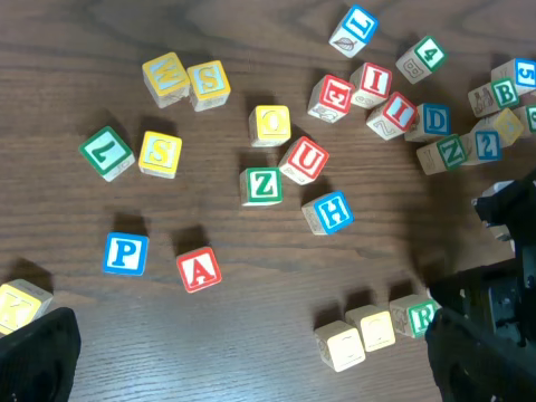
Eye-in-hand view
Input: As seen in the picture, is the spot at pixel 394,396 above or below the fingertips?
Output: below
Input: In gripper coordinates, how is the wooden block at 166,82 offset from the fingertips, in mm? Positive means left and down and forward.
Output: 69, -29, 240
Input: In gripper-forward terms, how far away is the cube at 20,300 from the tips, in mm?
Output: 130
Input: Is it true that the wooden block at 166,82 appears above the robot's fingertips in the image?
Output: yes
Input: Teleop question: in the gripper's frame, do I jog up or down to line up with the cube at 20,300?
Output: down
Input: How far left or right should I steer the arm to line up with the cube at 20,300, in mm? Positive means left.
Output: 166
